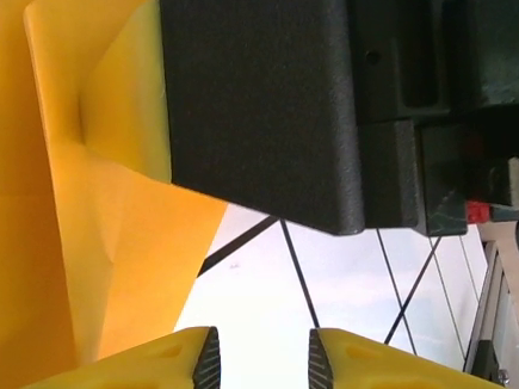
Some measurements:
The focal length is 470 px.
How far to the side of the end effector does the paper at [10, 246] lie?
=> Left: 5.9 centimeters
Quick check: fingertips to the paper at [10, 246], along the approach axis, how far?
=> 2.1 centimeters
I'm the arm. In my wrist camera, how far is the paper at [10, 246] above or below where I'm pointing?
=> Up: 1.0 centimeters
